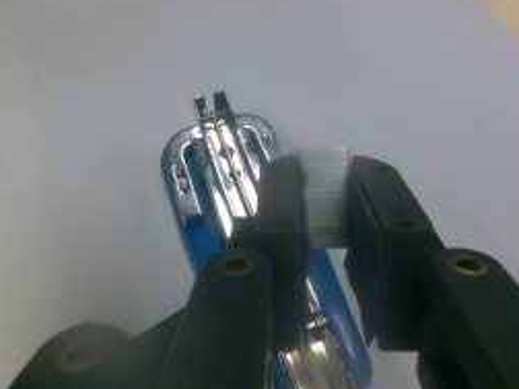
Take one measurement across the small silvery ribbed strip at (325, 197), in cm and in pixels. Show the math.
Physical size ≈ 2.5 cm
Opposite edges: (325, 149), (325, 248)
Apparent size = 248 - 149 = 99 px
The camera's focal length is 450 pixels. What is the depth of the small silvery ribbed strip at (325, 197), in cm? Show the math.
Depth = focal length · physical size / apparent size = 450 · 2.5 / 99 = 11.4 cm
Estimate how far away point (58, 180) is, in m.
0.215
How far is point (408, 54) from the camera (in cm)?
26.5
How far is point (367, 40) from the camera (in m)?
0.270
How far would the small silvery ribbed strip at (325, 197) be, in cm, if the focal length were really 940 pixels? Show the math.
Depth = focal length · physical size / apparent size = 940 · 2.5 / 99 = 23.7 cm
